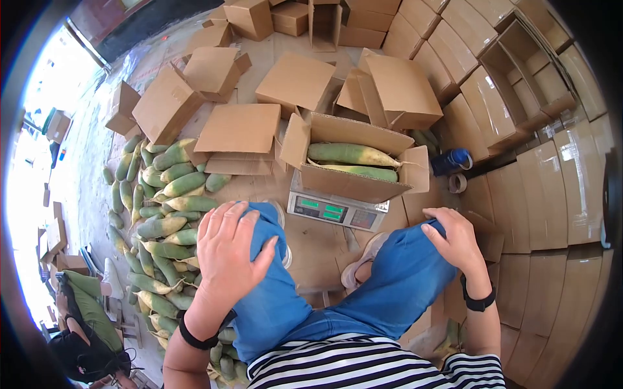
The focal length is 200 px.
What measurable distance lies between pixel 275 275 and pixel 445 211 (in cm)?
30.8

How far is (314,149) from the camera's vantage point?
543 mm

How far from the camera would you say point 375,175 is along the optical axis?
0.497m

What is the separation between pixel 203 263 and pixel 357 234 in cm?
60.1

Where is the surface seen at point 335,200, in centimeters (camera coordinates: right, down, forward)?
(6.9, 1.2, 64.5)

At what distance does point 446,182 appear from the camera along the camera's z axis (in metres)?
0.803

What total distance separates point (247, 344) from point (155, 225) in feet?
1.753

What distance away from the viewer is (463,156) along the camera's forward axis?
1.923 feet

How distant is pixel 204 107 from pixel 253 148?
18.44 inches

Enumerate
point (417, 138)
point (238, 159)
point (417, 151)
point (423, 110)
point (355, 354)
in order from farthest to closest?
1. point (417, 138)
2. point (238, 159)
3. point (423, 110)
4. point (417, 151)
5. point (355, 354)

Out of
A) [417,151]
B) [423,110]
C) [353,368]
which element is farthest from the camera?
[423,110]

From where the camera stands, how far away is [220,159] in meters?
0.659

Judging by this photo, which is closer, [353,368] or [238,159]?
[353,368]

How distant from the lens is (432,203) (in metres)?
0.801

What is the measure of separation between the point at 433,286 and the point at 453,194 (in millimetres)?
703

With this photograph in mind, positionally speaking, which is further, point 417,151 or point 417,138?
point 417,138

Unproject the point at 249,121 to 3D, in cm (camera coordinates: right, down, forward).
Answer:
(-20.8, -24.6, 59.1)

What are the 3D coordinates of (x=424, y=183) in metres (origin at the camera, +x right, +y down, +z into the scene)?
(0.265, -0.033, 0.427)

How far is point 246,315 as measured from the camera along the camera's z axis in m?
0.267

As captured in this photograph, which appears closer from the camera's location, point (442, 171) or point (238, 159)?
point (238, 159)

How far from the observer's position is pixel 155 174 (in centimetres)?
60.7

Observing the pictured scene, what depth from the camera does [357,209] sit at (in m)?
0.665

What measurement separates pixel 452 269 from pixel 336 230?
0.469 metres
